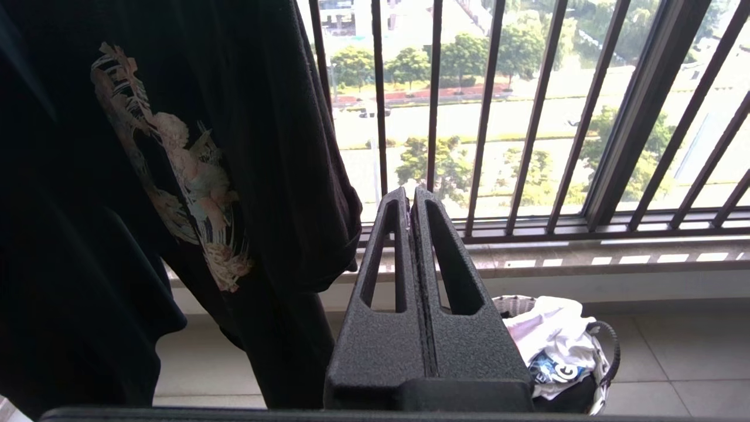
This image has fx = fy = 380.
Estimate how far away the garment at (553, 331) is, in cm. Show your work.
True size ≈ 21.1 cm
Endpoints: (540, 296), (573, 383)
Size in pixels = √((573 − 540)² + (383 − 296)²) = 93 px
Distance from the camera = focal length × true size / size in pixels = 380 × 21.1 / 93 = 86.2 cm
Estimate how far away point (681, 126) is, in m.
0.961
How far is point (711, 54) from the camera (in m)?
0.865
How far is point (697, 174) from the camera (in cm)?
109.3
